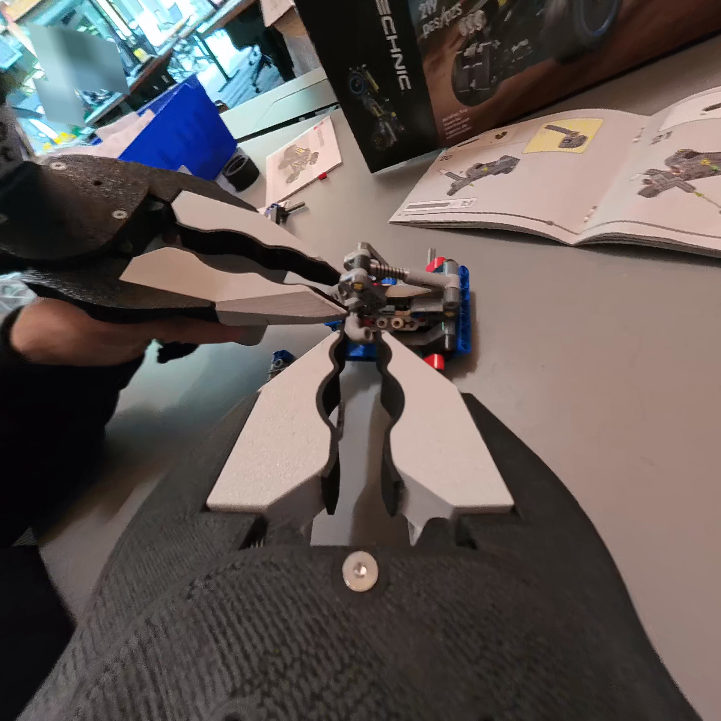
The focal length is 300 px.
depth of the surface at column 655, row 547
~10.2 centimetres

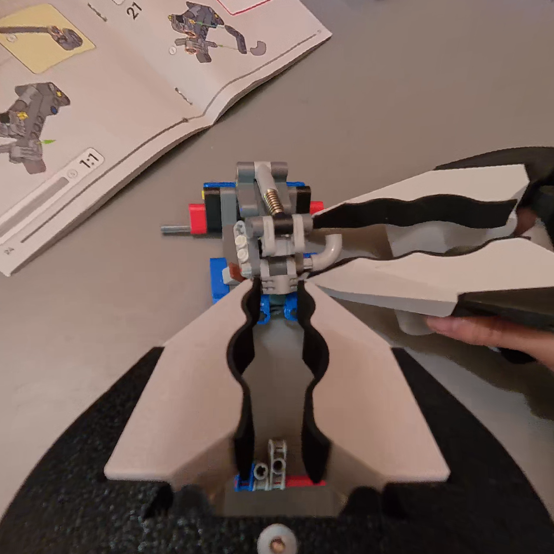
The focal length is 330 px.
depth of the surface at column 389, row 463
~6.1 centimetres

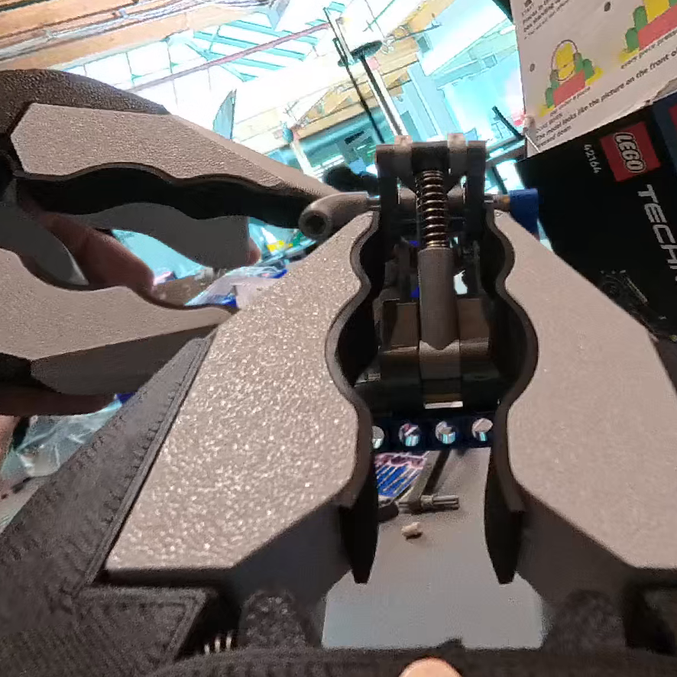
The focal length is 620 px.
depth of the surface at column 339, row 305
~10.2 centimetres

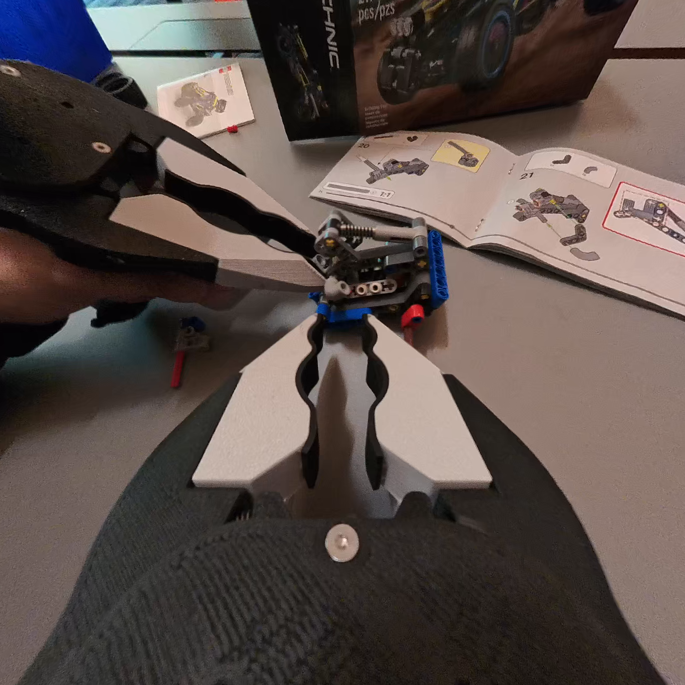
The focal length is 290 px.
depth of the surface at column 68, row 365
~20.0 centimetres

